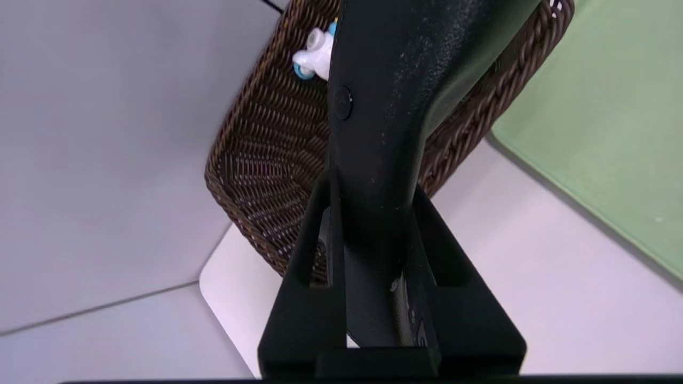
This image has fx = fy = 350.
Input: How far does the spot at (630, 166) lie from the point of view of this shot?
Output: Depth: 0.262m.
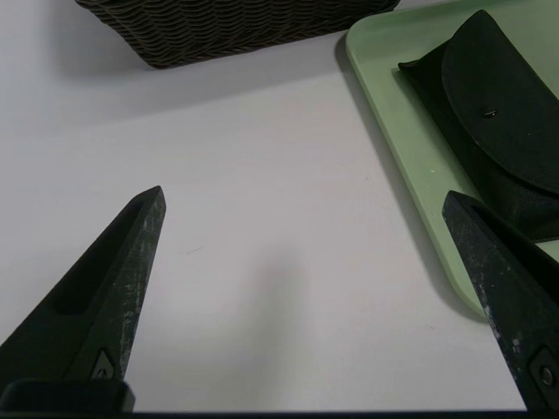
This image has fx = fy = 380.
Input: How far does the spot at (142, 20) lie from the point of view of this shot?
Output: Depth: 0.263m.
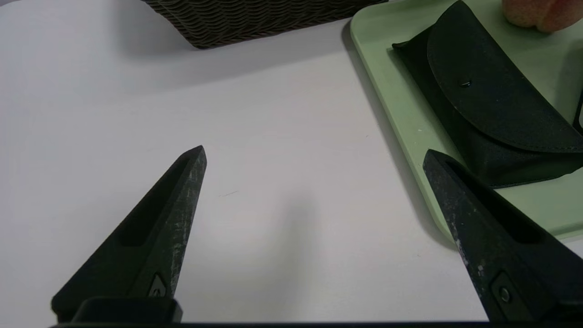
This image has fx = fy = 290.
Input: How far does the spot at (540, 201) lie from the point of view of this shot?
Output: Depth: 0.221m.
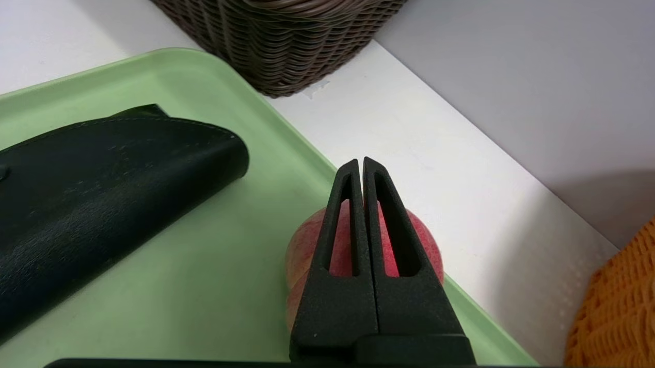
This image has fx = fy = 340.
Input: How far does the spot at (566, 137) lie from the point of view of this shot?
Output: Depth: 0.270m.
